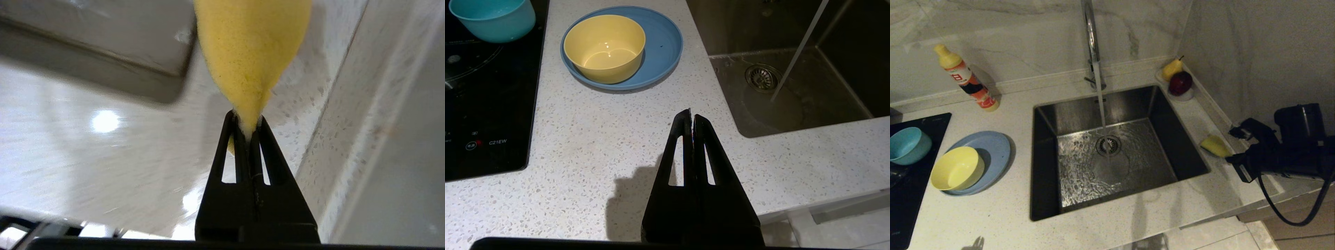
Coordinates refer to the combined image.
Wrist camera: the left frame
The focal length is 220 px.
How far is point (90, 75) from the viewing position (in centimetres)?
16.0

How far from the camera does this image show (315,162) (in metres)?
0.166

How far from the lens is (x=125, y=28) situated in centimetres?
16.3

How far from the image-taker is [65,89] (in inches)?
6.11

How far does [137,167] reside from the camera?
0.571 feet

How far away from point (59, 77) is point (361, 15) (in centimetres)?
21.5

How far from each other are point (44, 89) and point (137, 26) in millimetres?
77

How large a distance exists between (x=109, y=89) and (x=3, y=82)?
0.066 metres

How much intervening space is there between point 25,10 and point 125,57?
0.240 feet

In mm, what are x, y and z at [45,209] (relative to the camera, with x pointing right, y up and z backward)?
(-136, -63, -170)

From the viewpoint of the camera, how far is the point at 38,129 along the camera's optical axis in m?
0.157

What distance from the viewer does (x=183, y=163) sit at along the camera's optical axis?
179 mm

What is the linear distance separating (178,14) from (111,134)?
0.334ft

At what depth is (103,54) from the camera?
0.162m

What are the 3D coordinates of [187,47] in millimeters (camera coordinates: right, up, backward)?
(-28, 61, -170)

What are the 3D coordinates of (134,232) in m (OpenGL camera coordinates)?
(-0.074, -0.087, -0.184)

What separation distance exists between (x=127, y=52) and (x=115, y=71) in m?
0.016

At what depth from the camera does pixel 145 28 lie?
0.164m
